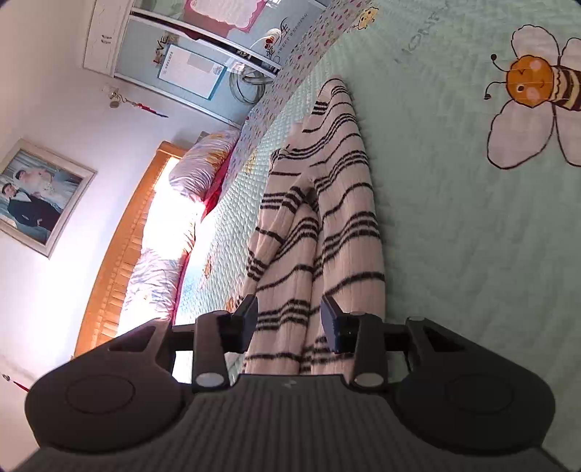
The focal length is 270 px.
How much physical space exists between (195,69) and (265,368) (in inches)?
104.19

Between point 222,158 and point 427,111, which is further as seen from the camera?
point 222,158

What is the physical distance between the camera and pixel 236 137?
1650mm

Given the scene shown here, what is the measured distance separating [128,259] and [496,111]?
167.7 centimetres

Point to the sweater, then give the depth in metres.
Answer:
[327,225], 0.258 metres

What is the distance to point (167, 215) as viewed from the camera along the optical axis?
1243mm

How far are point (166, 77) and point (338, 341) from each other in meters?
2.869

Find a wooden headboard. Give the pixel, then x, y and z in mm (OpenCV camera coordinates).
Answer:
(120,247), at (-1018, 66, 1384)

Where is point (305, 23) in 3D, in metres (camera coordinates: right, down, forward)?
(0.113, -1.730, 1.698)

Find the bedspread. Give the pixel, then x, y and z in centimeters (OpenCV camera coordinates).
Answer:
[454,218], at (10.6, -1.2, 15.3)

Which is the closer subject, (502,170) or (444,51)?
(502,170)

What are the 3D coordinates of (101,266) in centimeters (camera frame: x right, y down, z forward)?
(-109.0, 17.4, 127.3)

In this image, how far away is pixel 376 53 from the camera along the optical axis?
13.54 inches

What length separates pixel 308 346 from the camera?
0.232m

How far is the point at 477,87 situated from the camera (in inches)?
6.09

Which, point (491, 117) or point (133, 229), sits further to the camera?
point (133, 229)

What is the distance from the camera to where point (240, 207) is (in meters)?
0.762

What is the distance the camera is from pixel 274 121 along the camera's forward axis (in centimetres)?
80.9

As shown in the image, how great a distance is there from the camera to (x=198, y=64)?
6.685ft

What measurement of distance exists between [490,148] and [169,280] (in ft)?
3.828

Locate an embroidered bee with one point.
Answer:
[534,87]
